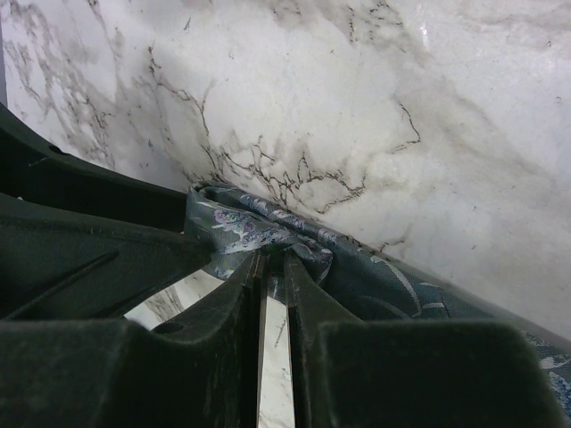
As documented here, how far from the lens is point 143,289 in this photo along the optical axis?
5.67 inches

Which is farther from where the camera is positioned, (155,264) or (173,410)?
(155,264)

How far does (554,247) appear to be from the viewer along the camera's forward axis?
0.098 meters

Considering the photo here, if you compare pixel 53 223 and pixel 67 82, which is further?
pixel 67 82

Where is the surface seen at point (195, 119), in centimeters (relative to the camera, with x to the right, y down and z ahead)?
(-4.8, -5.1, 18.2)

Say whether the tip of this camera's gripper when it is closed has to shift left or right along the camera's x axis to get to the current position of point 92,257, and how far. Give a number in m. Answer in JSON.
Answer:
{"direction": "left", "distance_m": 0.069}

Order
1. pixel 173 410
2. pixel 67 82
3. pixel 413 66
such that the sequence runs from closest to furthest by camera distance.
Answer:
1. pixel 173 410
2. pixel 413 66
3. pixel 67 82

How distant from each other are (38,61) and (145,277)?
0.877 ft

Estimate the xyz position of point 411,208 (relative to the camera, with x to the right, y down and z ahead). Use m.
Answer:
(0.043, -0.003, 0.121)

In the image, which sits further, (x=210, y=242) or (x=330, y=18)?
(x=210, y=242)

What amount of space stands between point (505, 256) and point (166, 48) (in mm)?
184

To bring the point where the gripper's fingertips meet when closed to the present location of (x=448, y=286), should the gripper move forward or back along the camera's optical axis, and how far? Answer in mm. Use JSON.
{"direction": "back", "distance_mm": 30}

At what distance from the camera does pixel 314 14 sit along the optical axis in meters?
0.127

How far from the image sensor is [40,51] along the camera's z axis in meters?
0.287

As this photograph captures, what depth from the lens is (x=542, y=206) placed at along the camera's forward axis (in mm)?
97

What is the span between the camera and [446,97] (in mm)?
106

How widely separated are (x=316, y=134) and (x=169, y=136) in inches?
4.01

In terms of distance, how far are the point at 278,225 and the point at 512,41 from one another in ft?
0.329

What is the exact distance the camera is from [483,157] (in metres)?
0.104

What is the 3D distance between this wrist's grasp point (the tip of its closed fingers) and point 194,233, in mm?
42

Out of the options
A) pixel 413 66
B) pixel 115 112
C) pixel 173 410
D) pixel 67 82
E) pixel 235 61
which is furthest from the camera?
pixel 67 82

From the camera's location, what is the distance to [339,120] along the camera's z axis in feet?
0.429

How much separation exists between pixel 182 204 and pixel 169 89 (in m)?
0.065

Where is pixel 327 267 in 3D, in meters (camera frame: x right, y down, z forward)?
(0.015, 0.020, 0.137)

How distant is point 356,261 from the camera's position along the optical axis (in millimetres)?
133

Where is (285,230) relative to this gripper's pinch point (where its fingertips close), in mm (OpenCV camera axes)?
(5, -14, -3)

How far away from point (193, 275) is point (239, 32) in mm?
140
